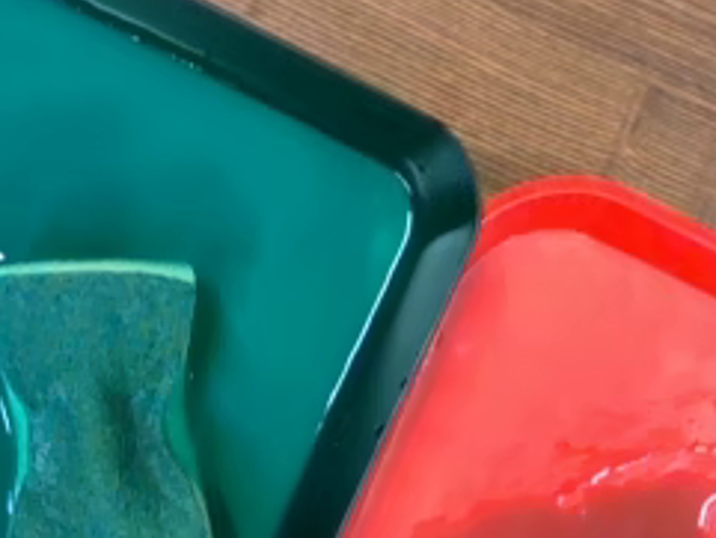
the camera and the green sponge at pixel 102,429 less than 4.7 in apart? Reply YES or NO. NO
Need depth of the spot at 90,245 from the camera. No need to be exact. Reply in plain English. In this image, the depth of the spot at 90,245 is roughly 11 in.
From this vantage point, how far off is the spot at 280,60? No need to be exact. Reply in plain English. The camera sees the spot at 280,60 at a depth of 10 in.
